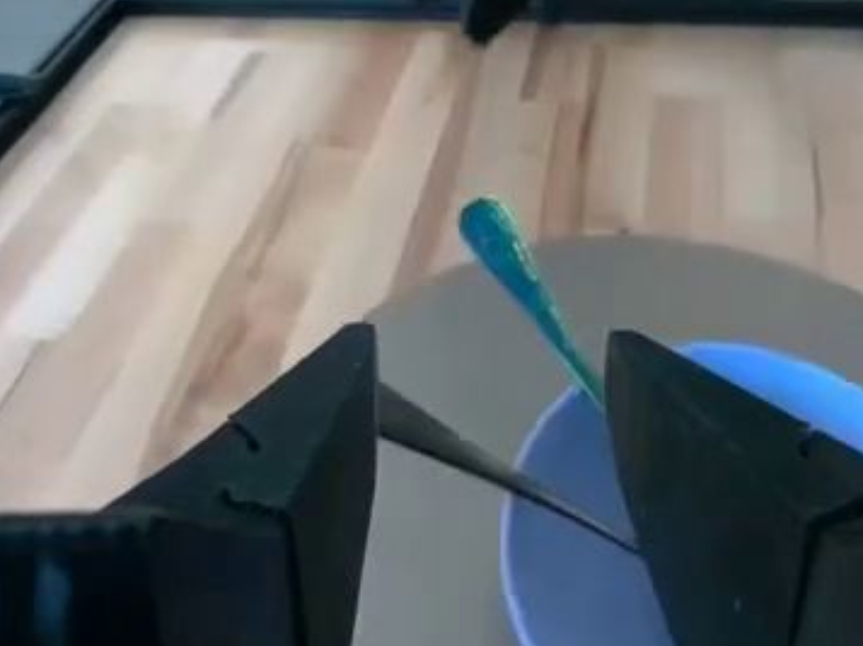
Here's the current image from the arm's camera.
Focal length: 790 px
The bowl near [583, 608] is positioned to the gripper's right.
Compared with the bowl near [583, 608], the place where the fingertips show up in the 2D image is higher.
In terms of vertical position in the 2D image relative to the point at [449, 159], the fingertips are further down.
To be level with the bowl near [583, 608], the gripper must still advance 0.111 m.
